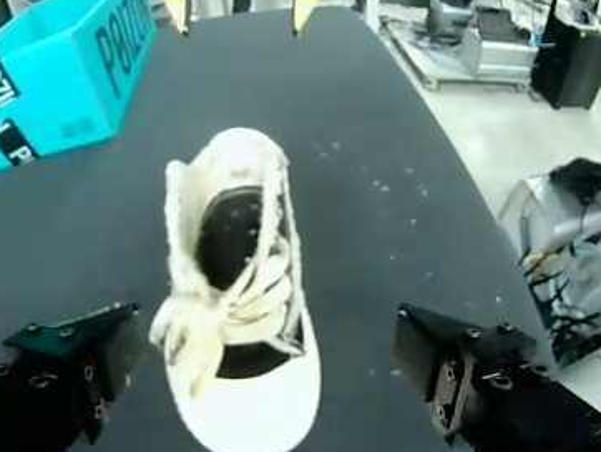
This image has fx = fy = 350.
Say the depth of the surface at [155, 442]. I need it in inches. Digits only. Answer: 7.7
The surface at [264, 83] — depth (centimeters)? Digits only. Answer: 45.2
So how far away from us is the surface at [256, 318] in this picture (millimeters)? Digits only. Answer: 180
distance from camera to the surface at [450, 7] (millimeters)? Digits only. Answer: 1811
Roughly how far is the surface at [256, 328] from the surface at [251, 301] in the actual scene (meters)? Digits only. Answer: 0.015
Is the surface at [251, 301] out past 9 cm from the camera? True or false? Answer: true
